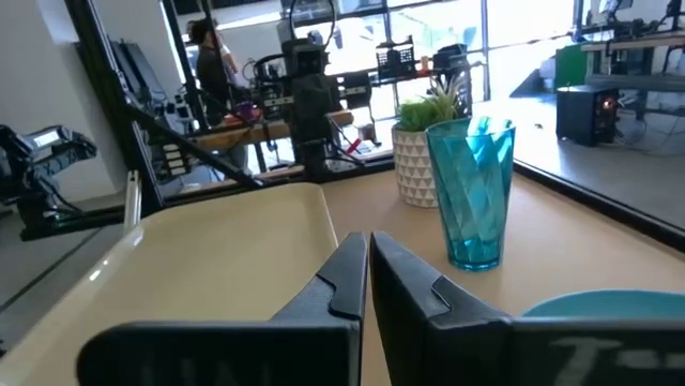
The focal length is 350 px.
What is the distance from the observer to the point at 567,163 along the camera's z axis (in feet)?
10.424

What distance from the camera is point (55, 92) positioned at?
10.192 ft

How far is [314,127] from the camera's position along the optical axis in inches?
27.88

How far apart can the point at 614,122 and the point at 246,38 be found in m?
3.885

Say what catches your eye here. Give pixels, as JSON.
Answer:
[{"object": "person", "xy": [210, 54]}]

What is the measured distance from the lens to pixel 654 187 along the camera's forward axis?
8.113 feet

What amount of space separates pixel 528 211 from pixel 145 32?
3821 mm

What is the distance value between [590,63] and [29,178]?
5.026m

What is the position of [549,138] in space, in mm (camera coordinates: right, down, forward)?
(2396, -642, 3967)

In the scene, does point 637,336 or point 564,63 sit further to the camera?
point 564,63

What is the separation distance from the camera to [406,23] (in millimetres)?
4043

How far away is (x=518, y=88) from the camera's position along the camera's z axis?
14.901 feet

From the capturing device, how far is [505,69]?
175.27 inches

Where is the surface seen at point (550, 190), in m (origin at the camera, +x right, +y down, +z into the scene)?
(0.345, -0.008, 0.569)

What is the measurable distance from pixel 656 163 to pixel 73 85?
5.064 m

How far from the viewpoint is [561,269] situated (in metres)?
0.376

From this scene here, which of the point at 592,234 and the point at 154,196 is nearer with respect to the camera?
the point at 592,234

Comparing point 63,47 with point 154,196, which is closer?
point 154,196
